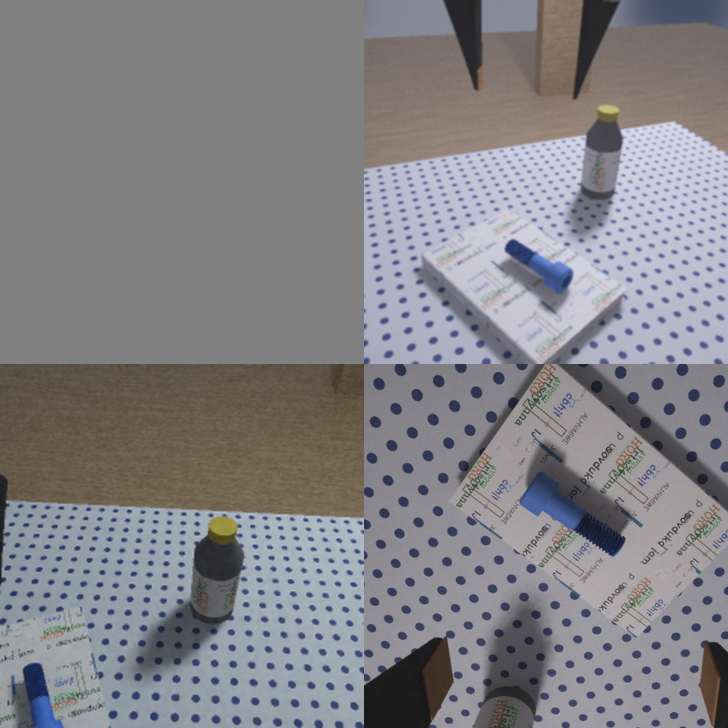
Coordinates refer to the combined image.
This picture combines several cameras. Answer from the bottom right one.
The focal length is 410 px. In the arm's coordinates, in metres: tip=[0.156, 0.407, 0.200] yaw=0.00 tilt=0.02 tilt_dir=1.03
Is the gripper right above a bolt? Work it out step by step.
Bolt: at (569, 513)
Going straight down, the gripper lands at: (593, 498)
Offset right in the image ≈ -0.018 m
Offset up in the image ≈ -0.006 m
Image right, in the arm's axes = (cos(yaw), sin(yaw)) = (cos(0.00), sin(0.00)) = (1.000, 0.000)
Image up, in the arm's axes = (-sin(yaw), cos(yaw)) = (0.000, 1.000)
Move = offset right * image right + offset up * image up = -0.018 * (1.000, 0.000) + (-0.006) * (0.000, 1.000) = (-0.018, -0.006) m
Goal = tip + move = (0.156, 0.407) + (-0.018, -0.006) = (0.138, 0.401) m
Distance to move = sqrt((-0.018)^2 + (-0.006)^2) = 0.019 m
Lined up (within 0.02 m)? 0.019 < 0.02, so yes
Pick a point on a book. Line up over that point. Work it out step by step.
Book: at (607, 490)
Going straight down, the gripper lands at: (593, 498)
Offset right in the image ≈ 0.011 m
Offset up in the image ≈ 0.007 m
Image right, in the arm's axes = (cos(yaw), sin(yaw)) = (cos(0.00), sin(0.00)) = (1.000, 0.000)
Image up, in the arm's axes = (-sin(yaw), cos(yaw)) = (0.000, 1.000)
Move = offset right * image right + offset up * image up = 0.011 * (1.000, 0.000) + 0.007 * (0.000, 1.000) = (0.011, 0.007) m
Goal = tip + move = (0.156, 0.407) + (0.011, 0.007) = (0.167, 0.414) m
Distance to move = sqrt(0.011^2 + 0.007^2) = 0.013 m
Lined up before the move (within 0.02 m)? 0.013 < 0.02, so yes
